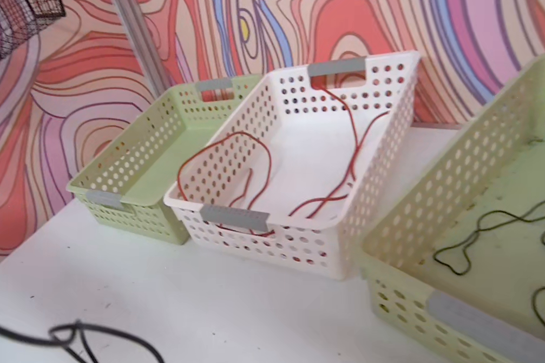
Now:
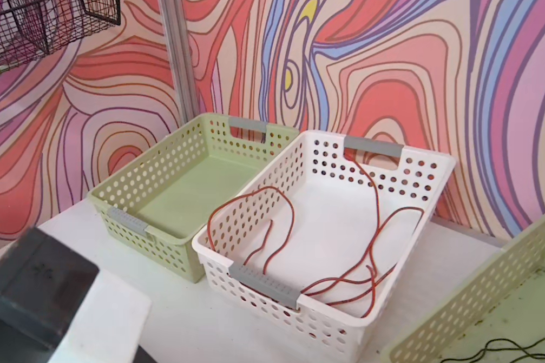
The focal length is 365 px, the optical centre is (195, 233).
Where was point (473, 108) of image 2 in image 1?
out of view
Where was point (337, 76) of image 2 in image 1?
[289, 9]
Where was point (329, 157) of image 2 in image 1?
[298, 93]
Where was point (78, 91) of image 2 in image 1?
[47, 96]
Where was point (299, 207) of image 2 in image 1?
[277, 149]
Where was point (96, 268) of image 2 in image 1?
moved
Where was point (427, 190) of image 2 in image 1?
[400, 94]
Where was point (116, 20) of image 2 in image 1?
[60, 13]
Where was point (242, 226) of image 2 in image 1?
[219, 178]
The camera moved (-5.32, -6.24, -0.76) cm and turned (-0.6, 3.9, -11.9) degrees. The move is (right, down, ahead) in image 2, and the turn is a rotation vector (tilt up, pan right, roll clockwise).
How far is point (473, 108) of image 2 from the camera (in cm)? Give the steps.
Same point in image 1: out of view, so can't triangulate
Estimated depth ~ 44.4 cm
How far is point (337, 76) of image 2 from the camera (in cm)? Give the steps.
Same point in image 1: (289, 9)
Lens distortion: small, but non-square pixels can throw off triangulation
Estimated depth ~ 55.8 cm
